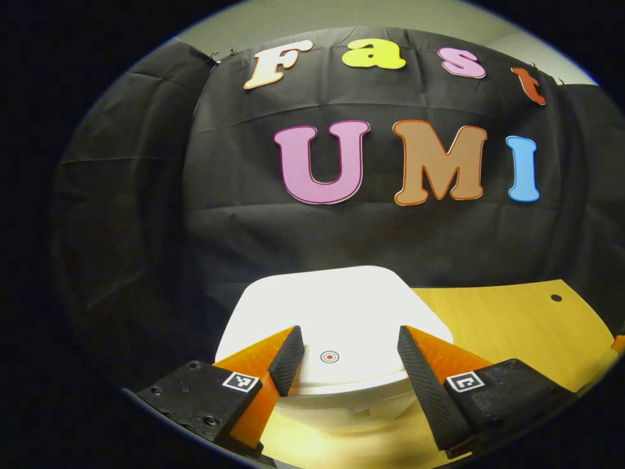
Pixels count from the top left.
Prompt: Which one is deeper in the image, the surface at (x=238, y=278) or the surface at (x=515, y=304)?
Response: The surface at (x=238, y=278).

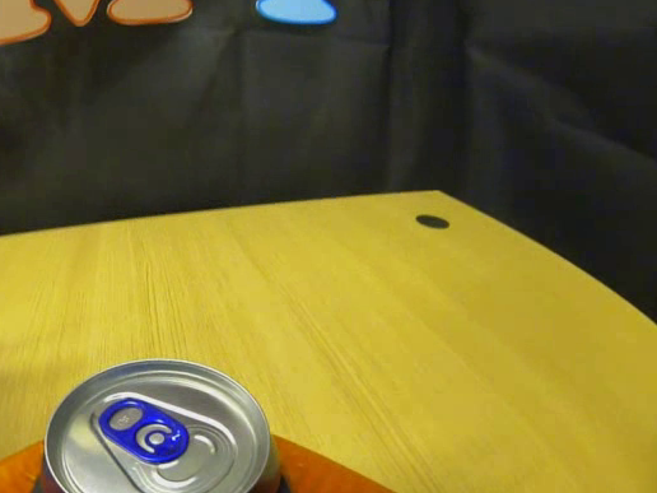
Prompt: Which one is deeper in the image, the surface at (x=75, y=284) or the surface at (x=233, y=37)?
Response: The surface at (x=233, y=37).

